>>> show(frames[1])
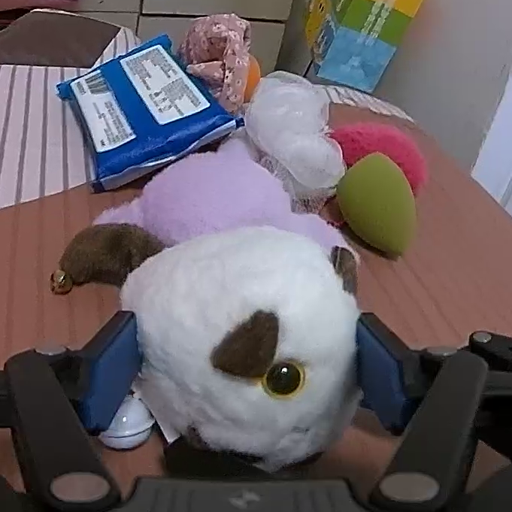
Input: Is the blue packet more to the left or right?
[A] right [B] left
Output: B
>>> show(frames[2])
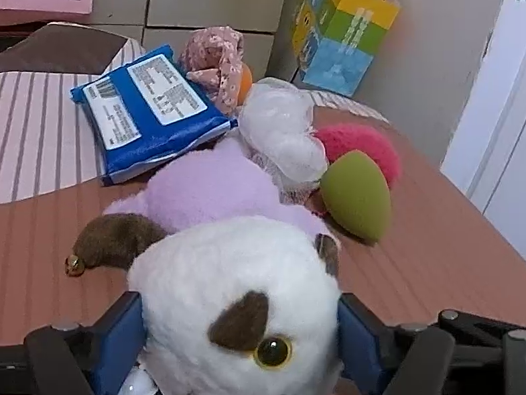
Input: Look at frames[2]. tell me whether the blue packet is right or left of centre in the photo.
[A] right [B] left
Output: B
